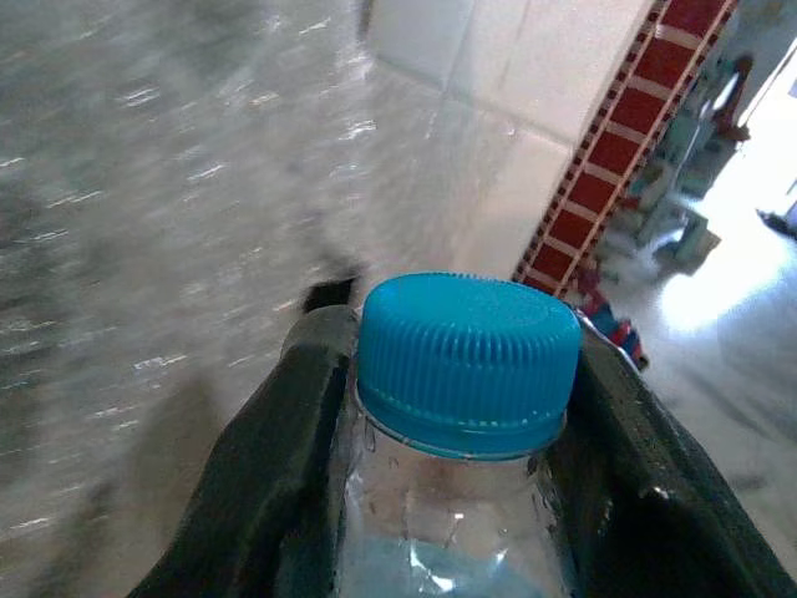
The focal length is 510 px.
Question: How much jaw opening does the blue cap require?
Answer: 1.1 inches

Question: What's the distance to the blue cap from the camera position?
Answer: 2.3 inches

